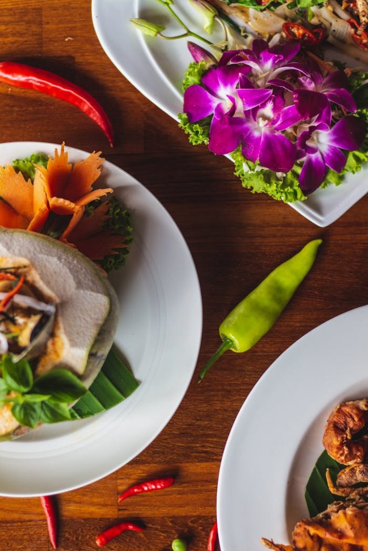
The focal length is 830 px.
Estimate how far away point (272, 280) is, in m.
0.623
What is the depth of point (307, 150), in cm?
58.5
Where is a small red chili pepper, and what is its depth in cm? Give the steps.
Position in the image: (146, 487)
Edges: (117, 498), (173, 479)
Size in the image = √((173 - 117)² + (498 - 479)²) = 59 px
Physical size ≈ 4.6 cm
Depth = focal length × physical size / size in the image = 830 × 4.6 / 59 = 64.7 cm
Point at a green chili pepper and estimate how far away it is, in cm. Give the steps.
Position in the image: (263, 305)
Edges: (199, 381), (321, 240)
Size in the image = √((321 - 199)² + (381 - 240)²) = 186 px
Physical size ≈ 14.0 cm
Depth = focal length × physical size / size in the image = 830 × 14.0 / 186 = 62.5 cm
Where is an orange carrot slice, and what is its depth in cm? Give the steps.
Position in the image: (56, 174)
Edges: (49, 200), (63, 142)
Size in the image = √((63 - 49)² + (200 - 142)²) = 60 px
Physical size ≈ 4.1 cm
Depth = focal length × physical size / size in the image = 830 × 4.1 / 60 = 56.7 cm
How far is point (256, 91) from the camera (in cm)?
56.8
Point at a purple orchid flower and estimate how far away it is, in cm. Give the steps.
Position in the image: (257, 134)
Edges: (212, 126), (294, 143)
Size in the image = √((294 - 212)² + (143 - 126)²) = 84 px
Physical size ≈ 5.9 cm
Depth = focal length × physical size / size in the image = 830 × 5.9 / 84 = 58.3 cm
